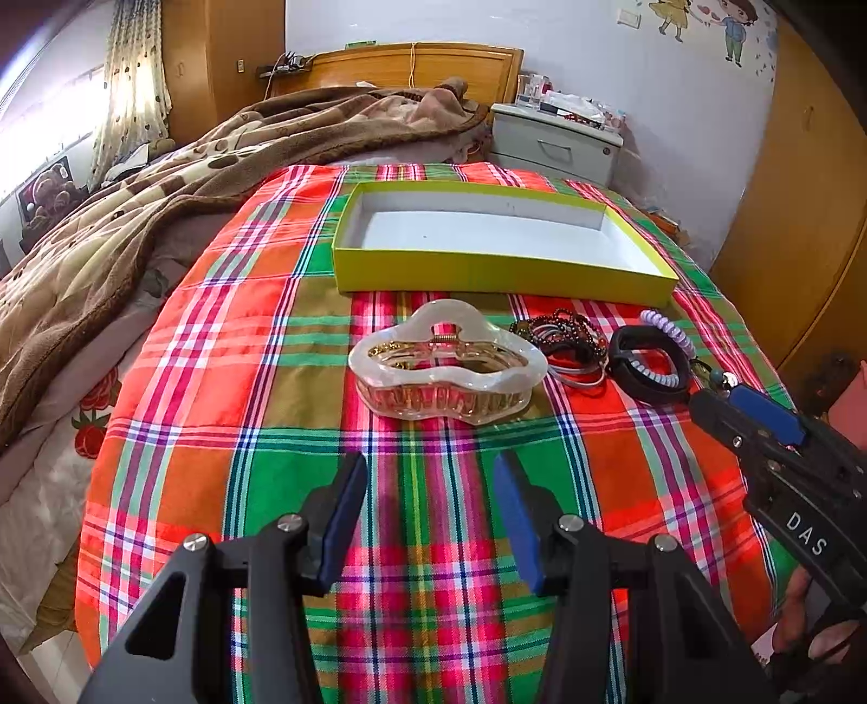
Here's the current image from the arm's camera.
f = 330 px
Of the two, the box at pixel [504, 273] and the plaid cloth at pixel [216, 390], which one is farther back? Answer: the box
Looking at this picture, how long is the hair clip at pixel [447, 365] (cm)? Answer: 9 centimeters
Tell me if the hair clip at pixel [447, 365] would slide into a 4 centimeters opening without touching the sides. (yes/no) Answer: no
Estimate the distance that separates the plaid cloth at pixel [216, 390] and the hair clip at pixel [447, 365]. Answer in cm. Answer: 13 centimeters
